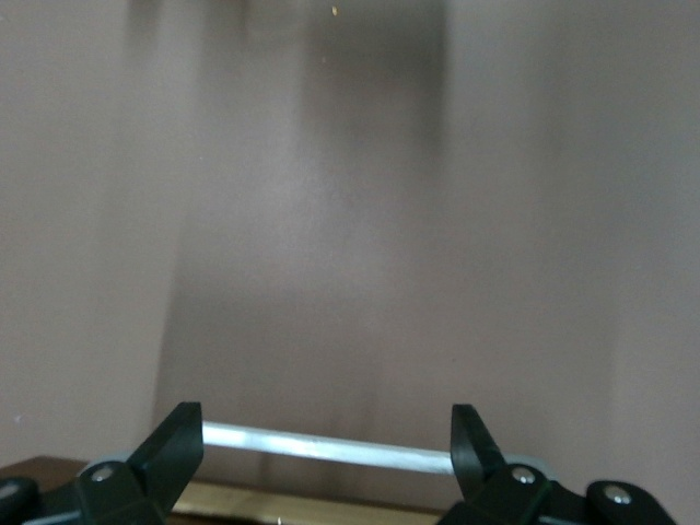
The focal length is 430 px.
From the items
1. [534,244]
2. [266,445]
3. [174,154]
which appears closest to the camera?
[266,445]

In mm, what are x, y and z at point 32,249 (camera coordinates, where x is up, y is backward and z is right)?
(15, -356, -272)

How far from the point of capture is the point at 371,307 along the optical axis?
1.102 ft

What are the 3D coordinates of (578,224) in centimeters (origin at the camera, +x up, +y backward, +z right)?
(3.4, -33.5, 17.9)

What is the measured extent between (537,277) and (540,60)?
7.18 inches

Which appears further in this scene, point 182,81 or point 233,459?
point 182,81

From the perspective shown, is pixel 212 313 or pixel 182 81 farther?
pixel 182 81

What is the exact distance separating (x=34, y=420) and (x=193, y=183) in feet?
0.76

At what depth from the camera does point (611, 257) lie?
33.1 centimetres

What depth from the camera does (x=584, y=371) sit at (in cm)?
32.3

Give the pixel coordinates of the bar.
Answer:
(329,446)

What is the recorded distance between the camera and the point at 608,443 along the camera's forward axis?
31.6 cm

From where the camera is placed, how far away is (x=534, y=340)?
327 millimetres

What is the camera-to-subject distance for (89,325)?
13.63 inches

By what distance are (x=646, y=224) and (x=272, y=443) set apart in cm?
33.5

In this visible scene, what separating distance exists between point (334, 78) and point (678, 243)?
0.31 metres

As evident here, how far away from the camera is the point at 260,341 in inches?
13.28

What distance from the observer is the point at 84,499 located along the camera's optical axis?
95mm
